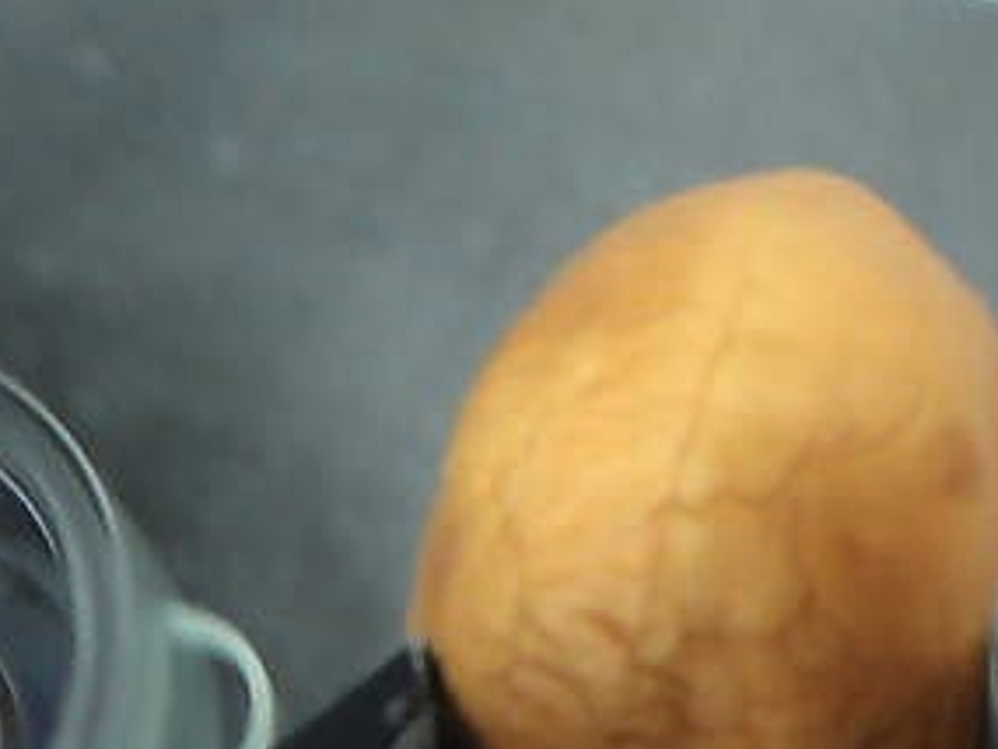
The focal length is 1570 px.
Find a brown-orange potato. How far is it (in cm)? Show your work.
Pixel: (712, 575)
Edges: (438, 656), (978, 710)
Span in the image = sqrt((978 - 438)^2 + (710 - 656)^2) = 543 px
Physical span ≈ 4.1 cm
Distance = focal length * physical span / span in the image = 1570 * 4.1 / 543 = 11.9 cm
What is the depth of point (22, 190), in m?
0.660
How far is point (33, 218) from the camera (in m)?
0.652
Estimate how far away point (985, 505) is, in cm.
12.4
